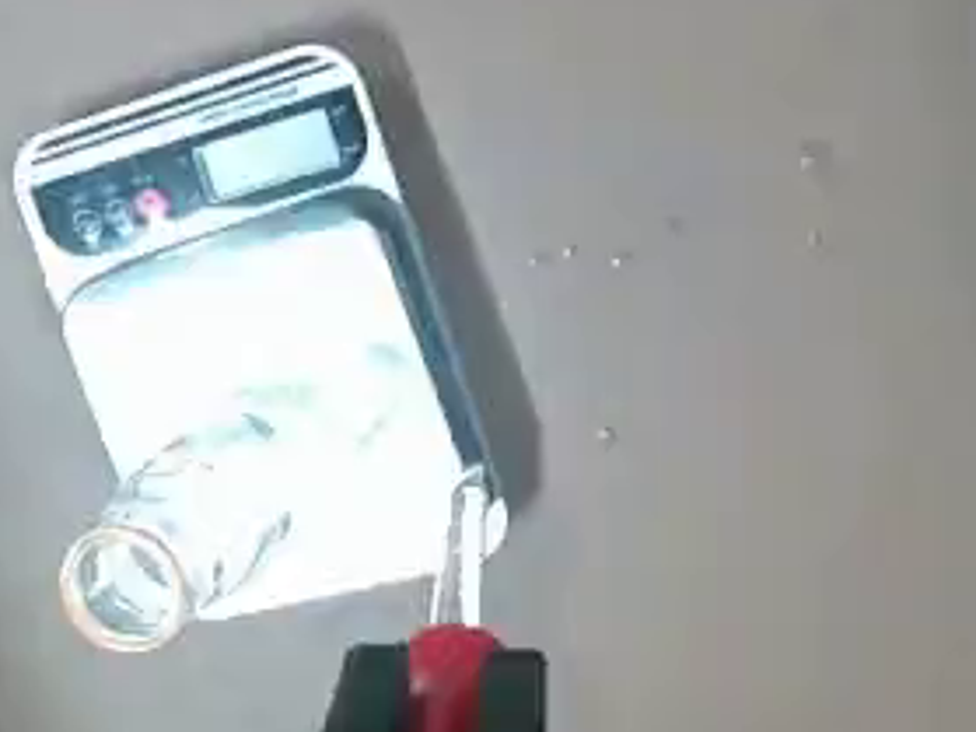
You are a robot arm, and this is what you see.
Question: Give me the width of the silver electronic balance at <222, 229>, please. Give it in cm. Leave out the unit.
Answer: 14.1

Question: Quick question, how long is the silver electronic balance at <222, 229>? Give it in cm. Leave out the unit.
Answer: 19.9

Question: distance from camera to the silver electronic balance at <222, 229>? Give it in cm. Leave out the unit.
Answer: 50.5

